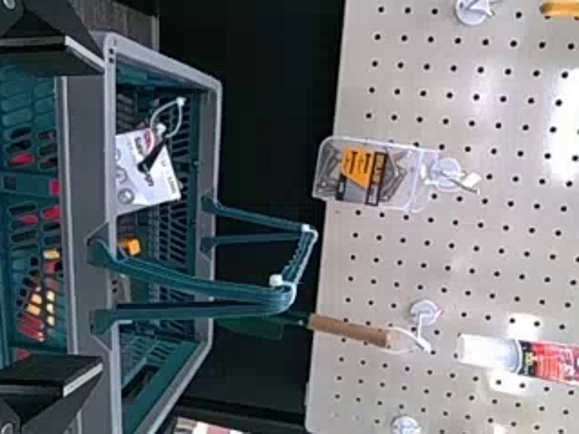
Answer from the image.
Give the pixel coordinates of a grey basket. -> (x=89, y=136)
